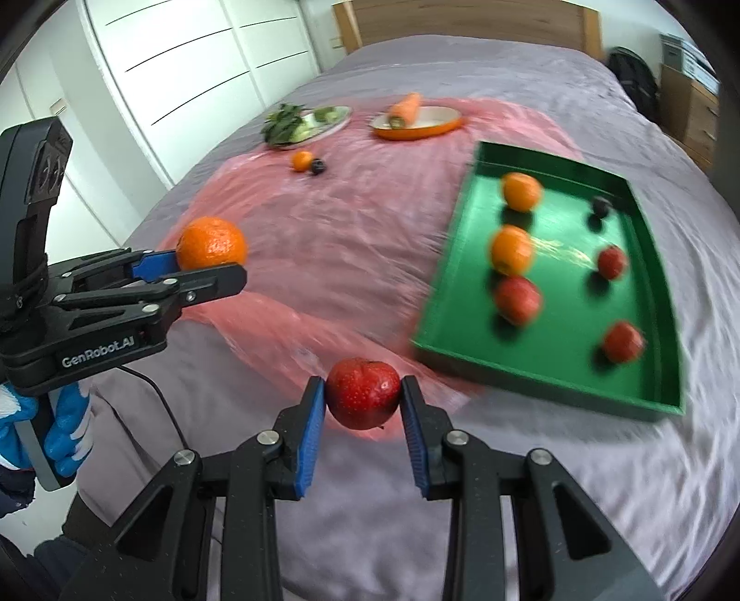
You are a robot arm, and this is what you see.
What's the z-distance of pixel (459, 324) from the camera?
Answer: 20.6 cm
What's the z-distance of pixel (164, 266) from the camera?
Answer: 14.5 cm
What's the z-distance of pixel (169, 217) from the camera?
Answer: 47.7 cm
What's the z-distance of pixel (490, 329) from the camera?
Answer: 19.7 cm
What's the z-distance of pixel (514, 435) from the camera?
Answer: 14.8 cm
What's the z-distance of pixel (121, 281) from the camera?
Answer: 12.7 cm
